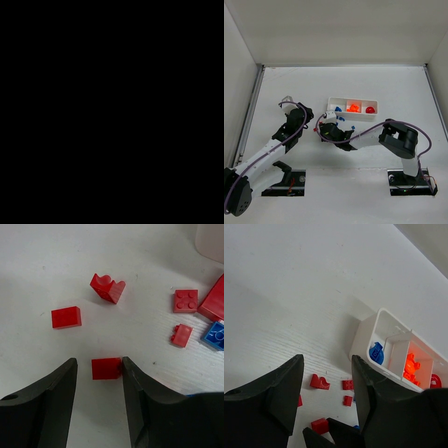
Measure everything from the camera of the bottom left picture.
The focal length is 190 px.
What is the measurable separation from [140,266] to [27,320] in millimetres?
115

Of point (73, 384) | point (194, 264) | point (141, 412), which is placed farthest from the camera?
point (194, 264)

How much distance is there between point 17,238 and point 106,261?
0.10 meters

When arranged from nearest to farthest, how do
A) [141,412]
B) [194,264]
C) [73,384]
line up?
[141,412]
[73,384]
[194,264]

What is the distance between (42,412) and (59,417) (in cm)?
2.5

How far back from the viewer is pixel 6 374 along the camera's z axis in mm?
173

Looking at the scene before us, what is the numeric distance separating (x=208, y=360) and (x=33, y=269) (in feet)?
0.57

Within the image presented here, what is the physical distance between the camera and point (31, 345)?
0.17 m

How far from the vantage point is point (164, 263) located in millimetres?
153

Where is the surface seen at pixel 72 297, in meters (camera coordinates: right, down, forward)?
(-0.035, -0.034, 0.166)

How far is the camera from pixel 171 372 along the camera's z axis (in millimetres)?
145

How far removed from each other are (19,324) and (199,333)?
0.16 m

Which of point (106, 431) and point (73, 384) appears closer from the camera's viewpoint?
point (73, 384)

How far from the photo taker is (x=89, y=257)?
0.17 m

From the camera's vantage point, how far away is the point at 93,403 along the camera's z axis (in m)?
0.15

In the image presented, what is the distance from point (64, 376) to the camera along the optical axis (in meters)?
0.10

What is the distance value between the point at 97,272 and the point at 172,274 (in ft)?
0.21

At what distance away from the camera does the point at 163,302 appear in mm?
150

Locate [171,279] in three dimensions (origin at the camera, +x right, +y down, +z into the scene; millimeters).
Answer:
(47, -46, 151)

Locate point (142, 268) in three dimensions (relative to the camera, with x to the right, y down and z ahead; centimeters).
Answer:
(2.6, -5.6, 15.6)

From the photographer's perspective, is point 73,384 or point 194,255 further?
point 194,255

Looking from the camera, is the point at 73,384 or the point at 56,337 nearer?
the point at 73,384

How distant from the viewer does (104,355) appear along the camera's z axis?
0.512ft
